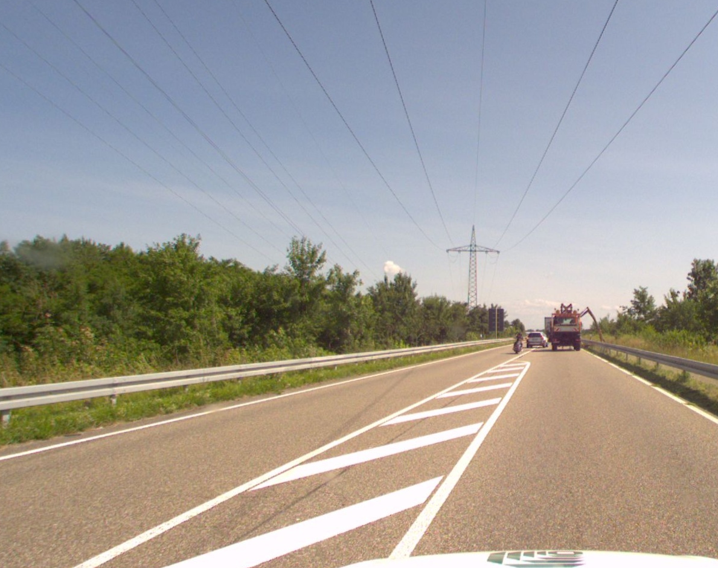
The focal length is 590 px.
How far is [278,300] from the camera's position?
96.9ft

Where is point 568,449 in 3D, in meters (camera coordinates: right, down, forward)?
(2.64, 2.08, 6.97)

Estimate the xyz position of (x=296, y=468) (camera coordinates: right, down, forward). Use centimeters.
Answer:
(-64, 208, 700)

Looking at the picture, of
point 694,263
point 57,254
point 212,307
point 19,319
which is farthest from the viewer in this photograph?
point 57,254

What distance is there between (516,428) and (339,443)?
2.69 m

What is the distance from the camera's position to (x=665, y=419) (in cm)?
871

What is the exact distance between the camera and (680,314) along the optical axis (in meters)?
45.9

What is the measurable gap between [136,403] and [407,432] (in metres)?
5.93

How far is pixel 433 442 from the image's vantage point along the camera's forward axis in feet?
26.6

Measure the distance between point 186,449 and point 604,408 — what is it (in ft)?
23.2

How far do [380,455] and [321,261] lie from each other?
78.1ft

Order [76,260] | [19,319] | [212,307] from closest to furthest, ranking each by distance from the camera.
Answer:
[212,307] → [19,319] → [76,260]

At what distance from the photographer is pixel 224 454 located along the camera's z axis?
819cm

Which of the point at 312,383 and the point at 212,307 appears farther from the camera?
the point at 212,307

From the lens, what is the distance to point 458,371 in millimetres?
21897

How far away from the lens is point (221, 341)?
2552cm

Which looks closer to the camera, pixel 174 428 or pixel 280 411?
pixel 174 428

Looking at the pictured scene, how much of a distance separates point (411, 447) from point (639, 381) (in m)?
10.6

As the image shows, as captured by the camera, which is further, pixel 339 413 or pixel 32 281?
pixel 32 281

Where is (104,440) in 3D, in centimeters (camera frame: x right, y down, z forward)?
(-352, 230, 984)

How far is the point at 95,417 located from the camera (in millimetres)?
11075

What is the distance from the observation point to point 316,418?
1105 centimetres

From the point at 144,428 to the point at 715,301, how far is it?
34.6 metres
